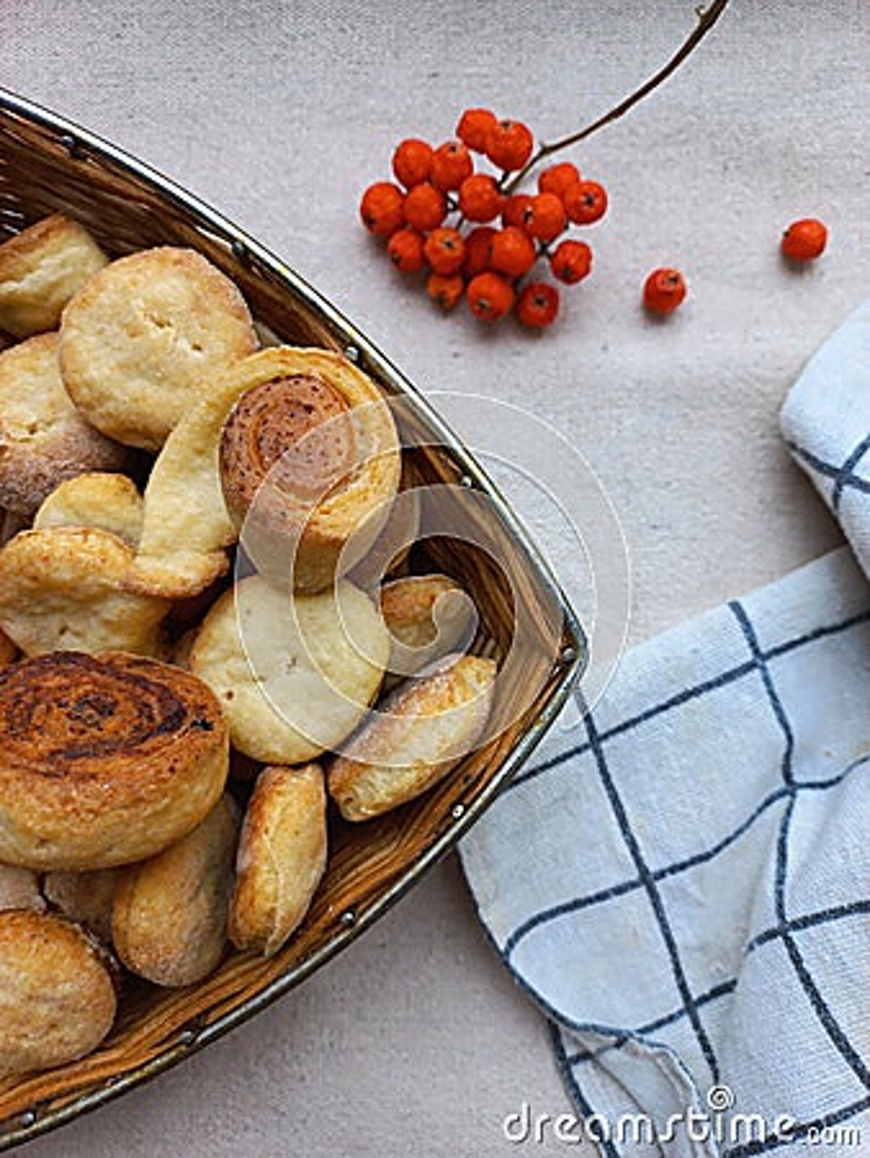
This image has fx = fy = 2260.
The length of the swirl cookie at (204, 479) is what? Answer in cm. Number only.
8
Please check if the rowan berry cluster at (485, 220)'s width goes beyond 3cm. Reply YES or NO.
YES
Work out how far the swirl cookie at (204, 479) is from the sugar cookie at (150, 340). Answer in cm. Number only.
4
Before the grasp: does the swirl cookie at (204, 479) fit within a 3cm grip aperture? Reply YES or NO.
NO
